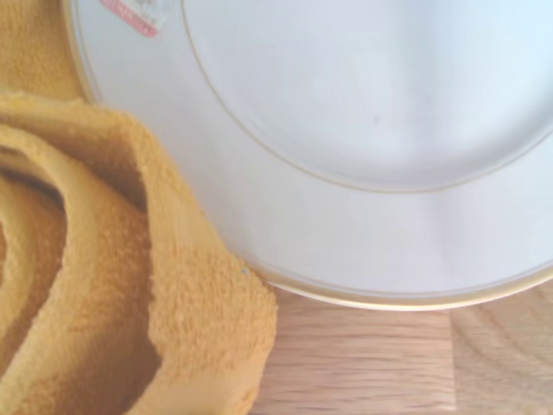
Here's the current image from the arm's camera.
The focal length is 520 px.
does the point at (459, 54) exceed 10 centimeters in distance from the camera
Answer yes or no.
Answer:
Yes.
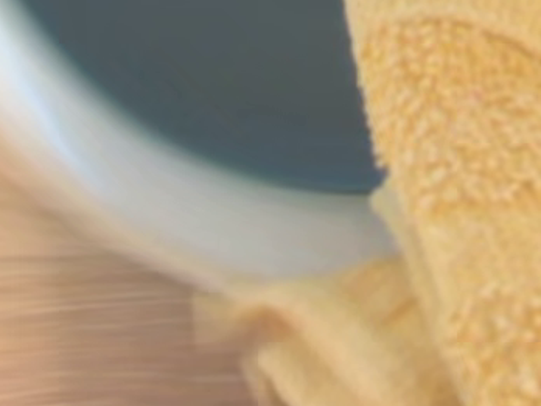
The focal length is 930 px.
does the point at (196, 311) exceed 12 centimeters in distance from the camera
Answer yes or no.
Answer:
Yes.
